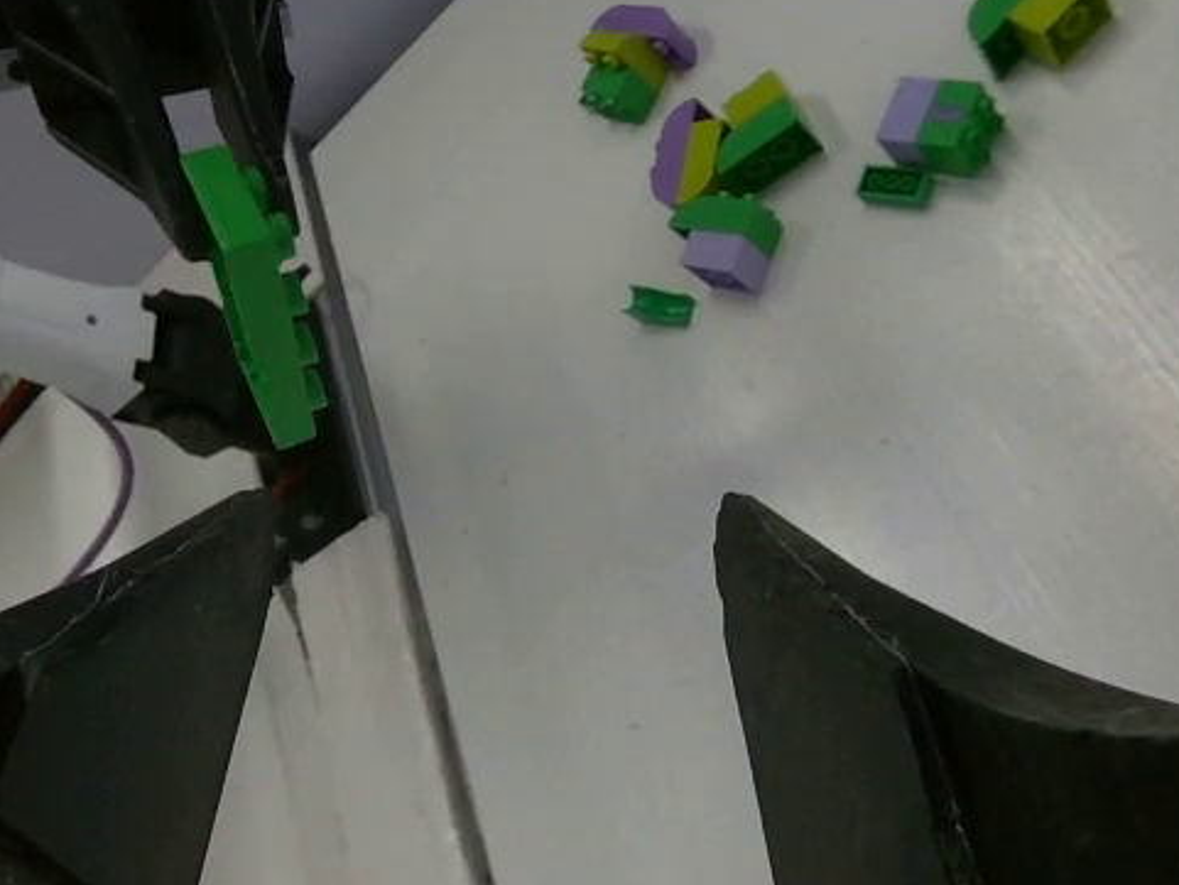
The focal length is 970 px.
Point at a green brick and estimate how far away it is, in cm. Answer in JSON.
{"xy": [895, 187], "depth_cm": 44.8}
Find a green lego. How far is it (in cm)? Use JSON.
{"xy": [253, 239], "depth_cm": 18.8}
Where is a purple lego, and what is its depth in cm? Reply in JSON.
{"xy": [913, 96], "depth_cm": 43.0}
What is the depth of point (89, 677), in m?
0.088
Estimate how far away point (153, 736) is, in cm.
10.2
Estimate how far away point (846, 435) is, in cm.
43.7
